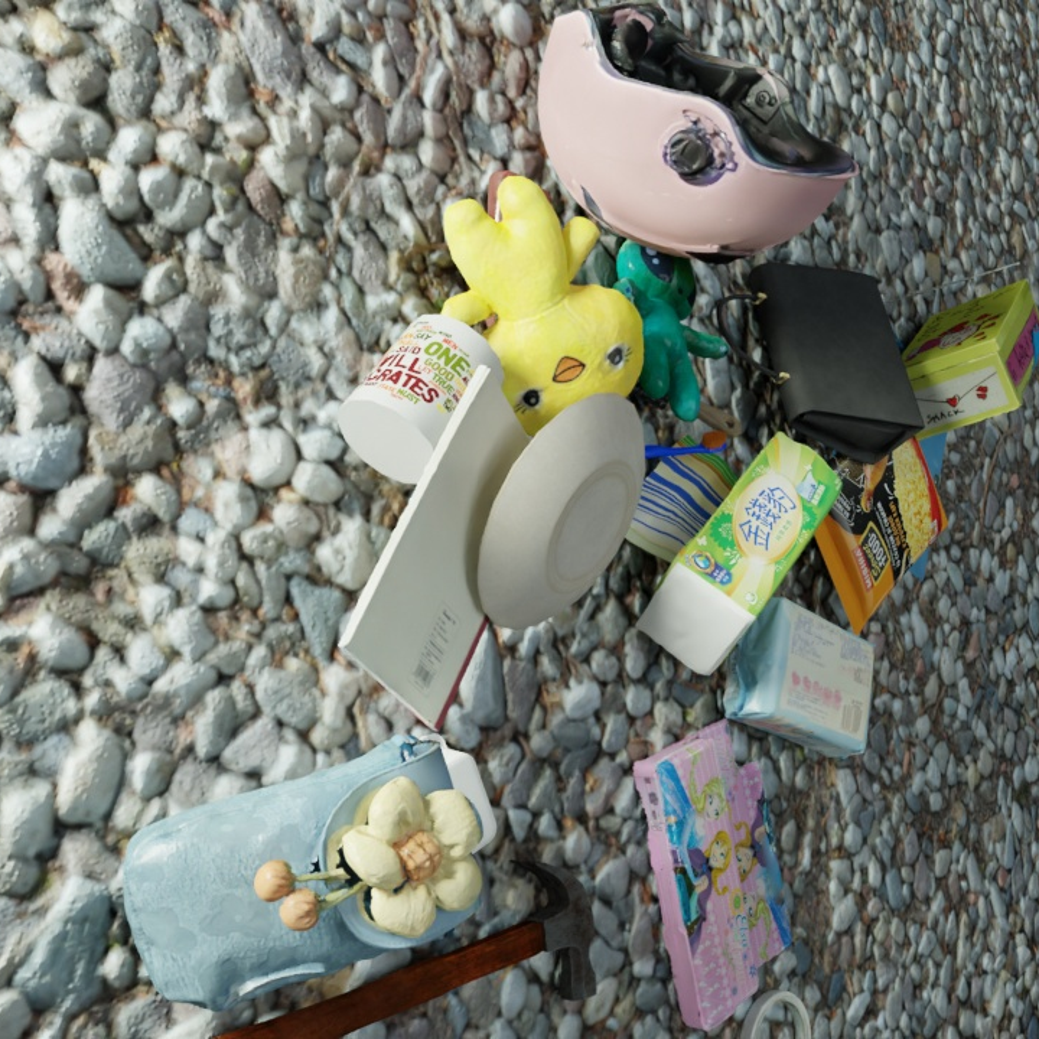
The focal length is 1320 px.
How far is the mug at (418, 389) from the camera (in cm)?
90.1
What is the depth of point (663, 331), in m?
1.034
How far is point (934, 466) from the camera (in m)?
1.377
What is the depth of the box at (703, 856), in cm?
112.8
